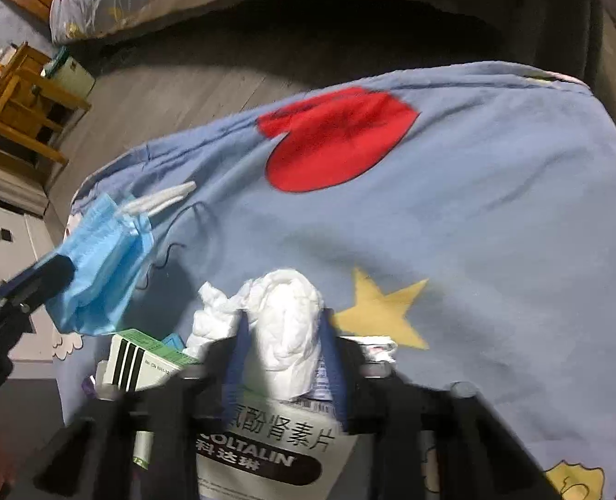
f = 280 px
Input: Estimate the distance between the camera and point x=287, y=393. (Unit: m)
Output: 0.111
Input: Estimate the distance between the camera and point x=448, y=129. (Unit: m)
Output: 0.132
Input: Estimate the distance between the camera and point x=479, y=132. (Unit: m)
Output: 0.126
Input: Estimate the distance between the camera and point x=501, y=97. (Unit: m)
Output: 0.123
Input: Estimate the distance between the camera and point x=99, y=328. (Unit: m)
Output: 0.119
Input: Estimate the distance between the camera and point x=198, y=384. (Unit: m)
Output: 0.072
Input: Please report the distance between the lens and point x=341, y=264. (Unit: m)
Output: 0.139
Input: Tell me the distance between point x=99, y=328 and point x=287, y=393. (Unit: m)
Output: 0.106
